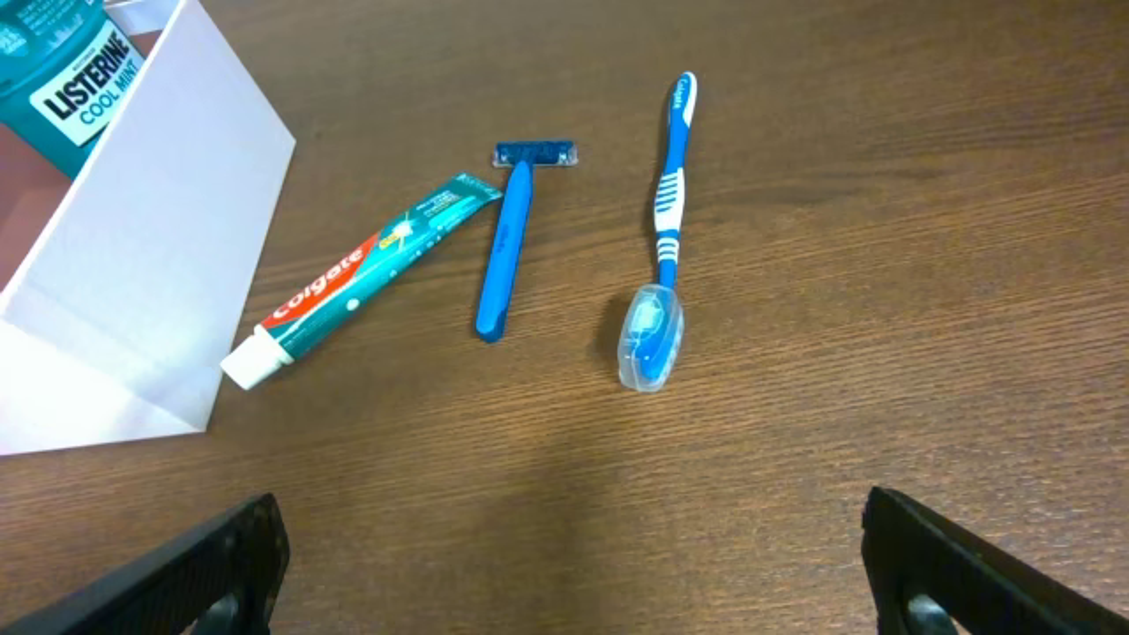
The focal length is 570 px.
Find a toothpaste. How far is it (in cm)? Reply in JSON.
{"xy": [311, 314], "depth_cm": 24.5}
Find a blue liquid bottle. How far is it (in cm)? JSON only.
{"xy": [73, 60], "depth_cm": 23.6}
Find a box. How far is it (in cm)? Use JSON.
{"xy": [127, 258], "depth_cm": 21.5}
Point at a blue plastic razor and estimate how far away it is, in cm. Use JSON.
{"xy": [519, 156], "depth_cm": 29.4}
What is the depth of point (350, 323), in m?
0.261
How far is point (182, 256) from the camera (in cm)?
24.2
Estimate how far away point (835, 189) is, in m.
0.254
